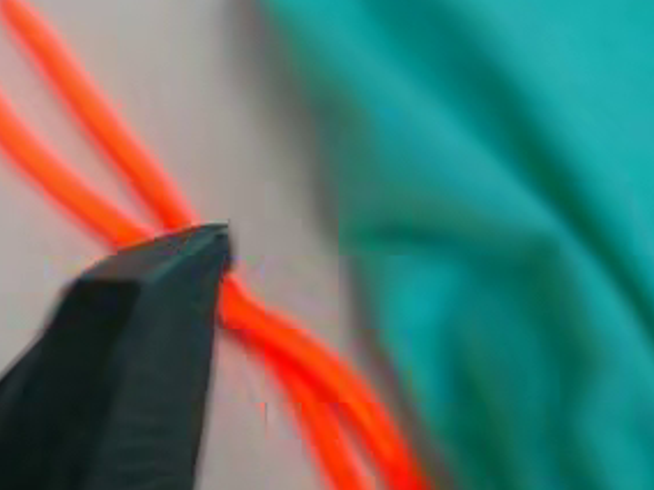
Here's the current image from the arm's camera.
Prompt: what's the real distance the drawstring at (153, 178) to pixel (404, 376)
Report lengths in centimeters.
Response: 6.5

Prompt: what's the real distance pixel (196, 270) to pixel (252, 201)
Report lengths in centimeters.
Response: 9.3

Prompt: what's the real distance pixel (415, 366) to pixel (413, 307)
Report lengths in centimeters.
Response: 1.2

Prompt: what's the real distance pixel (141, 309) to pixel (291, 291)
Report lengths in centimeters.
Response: 9.9

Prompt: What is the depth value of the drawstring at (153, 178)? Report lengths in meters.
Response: 0.186

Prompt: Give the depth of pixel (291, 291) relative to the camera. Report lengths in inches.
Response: 6.9

